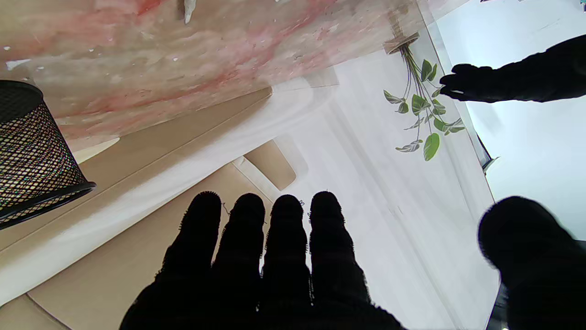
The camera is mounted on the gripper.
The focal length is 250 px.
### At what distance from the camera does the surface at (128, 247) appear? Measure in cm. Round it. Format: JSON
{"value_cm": 44}

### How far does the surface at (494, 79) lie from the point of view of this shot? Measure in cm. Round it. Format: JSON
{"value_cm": 29}

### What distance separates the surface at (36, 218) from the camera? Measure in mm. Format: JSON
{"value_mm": 389}

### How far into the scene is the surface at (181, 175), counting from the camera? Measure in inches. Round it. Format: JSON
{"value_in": 20}

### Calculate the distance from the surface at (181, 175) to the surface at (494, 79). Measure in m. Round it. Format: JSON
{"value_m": 0.52}

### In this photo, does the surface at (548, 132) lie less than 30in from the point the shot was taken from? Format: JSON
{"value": false}

